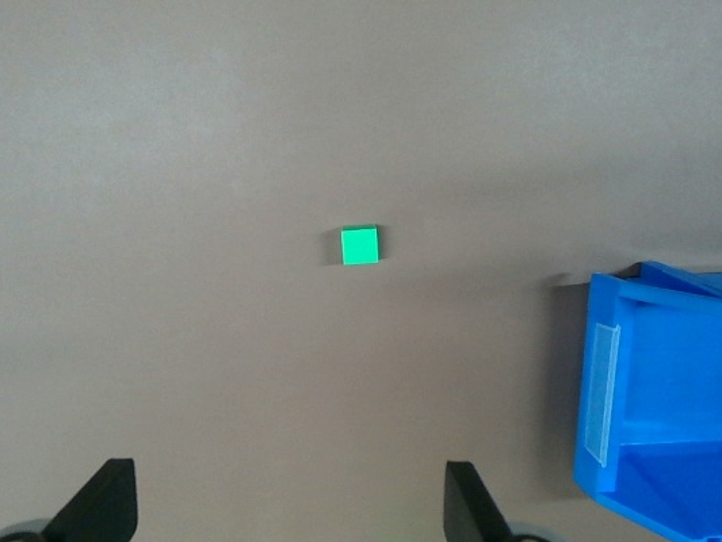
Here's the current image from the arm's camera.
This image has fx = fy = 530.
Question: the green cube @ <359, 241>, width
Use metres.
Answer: ~0.037 m.

